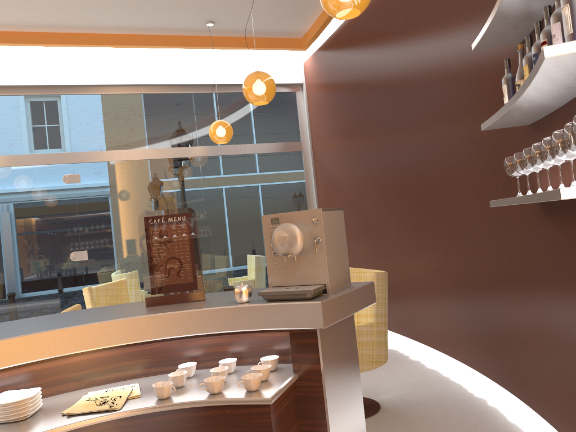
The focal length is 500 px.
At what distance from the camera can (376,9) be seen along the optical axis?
205 inches

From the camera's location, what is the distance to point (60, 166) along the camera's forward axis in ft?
21.0

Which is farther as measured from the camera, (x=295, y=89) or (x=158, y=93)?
(x=295, y=89)

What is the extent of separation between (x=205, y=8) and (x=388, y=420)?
4.76 meters

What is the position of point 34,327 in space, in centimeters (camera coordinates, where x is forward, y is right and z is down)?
(192, -97, 43)

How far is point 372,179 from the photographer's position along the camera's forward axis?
5709 mm

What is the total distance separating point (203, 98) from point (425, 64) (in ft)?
11.9

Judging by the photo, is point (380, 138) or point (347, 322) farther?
point (380, 138)

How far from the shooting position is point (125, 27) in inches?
238

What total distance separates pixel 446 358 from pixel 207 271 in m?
3.48

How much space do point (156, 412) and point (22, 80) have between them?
5.86m

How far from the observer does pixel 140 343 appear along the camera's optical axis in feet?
6.43

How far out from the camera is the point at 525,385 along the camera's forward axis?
3156 millimetres

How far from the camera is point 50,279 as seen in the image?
20.6 ft

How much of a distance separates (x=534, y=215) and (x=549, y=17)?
120 centimetres

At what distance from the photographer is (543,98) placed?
2041 millimetres

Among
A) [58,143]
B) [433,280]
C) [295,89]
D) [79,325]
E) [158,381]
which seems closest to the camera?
[79,325]

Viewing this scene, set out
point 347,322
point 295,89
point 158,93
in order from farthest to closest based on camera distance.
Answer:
point 295,89
point 158,93
point 347,322

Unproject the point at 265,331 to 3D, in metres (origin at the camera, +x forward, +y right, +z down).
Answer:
(1.95, -0.09, 0.45)

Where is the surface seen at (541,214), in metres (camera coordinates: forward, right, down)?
(2.66, 1.36, -0.01)

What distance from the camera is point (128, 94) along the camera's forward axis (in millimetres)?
6719

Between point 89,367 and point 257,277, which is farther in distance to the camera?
point 257,277

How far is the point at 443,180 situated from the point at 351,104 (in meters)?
2.21
